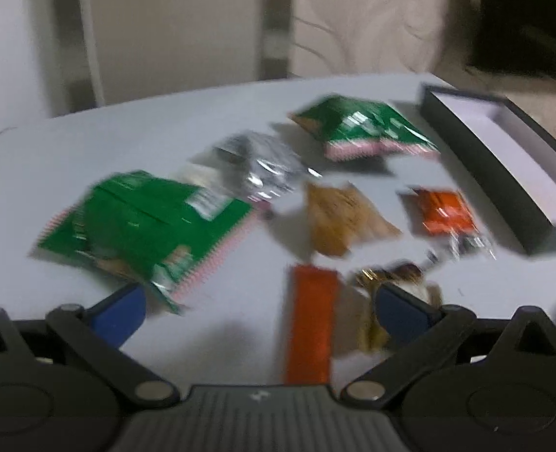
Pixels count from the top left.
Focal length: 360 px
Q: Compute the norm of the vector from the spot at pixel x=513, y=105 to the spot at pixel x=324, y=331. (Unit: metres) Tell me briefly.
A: 0.488 meters or so.
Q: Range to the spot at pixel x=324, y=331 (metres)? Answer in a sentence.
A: It's 0.206 meters away.
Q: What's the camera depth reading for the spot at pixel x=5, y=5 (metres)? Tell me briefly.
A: 0.357 meters or so.
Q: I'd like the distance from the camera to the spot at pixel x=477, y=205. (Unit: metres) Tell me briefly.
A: About 0.322 meters from the camera.
